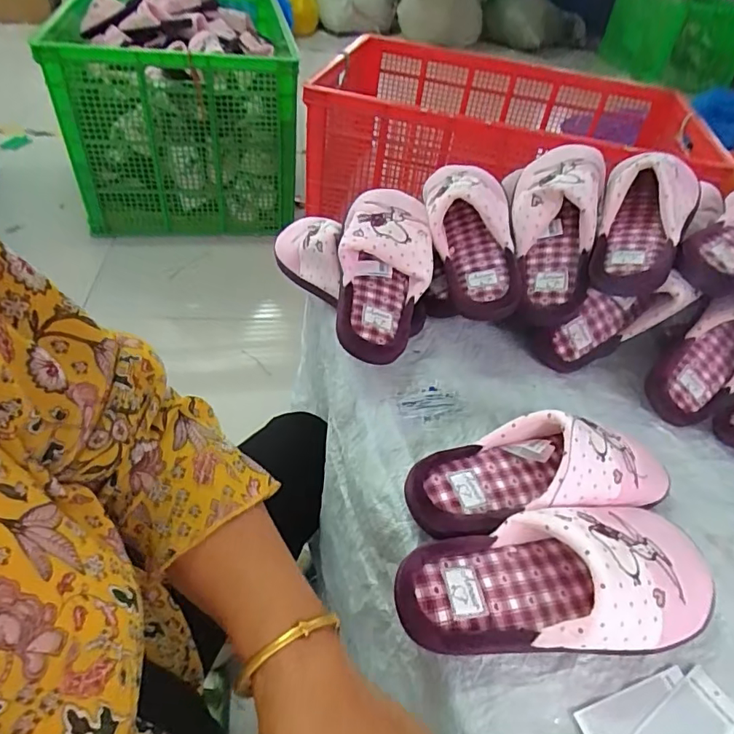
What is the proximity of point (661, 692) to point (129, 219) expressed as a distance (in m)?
1.571

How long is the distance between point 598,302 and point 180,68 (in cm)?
116.9

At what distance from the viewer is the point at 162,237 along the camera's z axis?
5.051 ft

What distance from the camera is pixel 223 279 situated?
1640mm

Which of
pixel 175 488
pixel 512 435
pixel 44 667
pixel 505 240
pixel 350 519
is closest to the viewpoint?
pixel 44 667

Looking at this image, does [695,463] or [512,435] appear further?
[695,463]

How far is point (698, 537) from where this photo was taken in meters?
0.447

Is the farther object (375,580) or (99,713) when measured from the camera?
(375,580)

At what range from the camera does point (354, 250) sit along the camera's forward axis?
1.795ft

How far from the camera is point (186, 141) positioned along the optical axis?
1.386 m

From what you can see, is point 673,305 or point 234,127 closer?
point 673,305

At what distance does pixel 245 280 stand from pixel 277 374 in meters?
0.550

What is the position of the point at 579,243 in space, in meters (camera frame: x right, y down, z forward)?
(0.239, -0.139, 0.576)

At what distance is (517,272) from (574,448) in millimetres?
226

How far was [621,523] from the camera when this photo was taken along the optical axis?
1.303ft

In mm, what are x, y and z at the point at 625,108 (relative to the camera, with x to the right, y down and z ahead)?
(859, -861, 1706)

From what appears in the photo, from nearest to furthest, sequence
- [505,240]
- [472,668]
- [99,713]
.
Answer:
[99,713], [472,668], [505,240]

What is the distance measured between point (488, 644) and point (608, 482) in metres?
0.164

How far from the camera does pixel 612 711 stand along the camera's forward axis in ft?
1.118

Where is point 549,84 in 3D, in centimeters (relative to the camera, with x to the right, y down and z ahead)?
(59.3, -91.8, 166.8)

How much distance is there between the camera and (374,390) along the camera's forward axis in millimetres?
527

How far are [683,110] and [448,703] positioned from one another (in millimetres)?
1765

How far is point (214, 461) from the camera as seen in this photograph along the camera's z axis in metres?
0.321
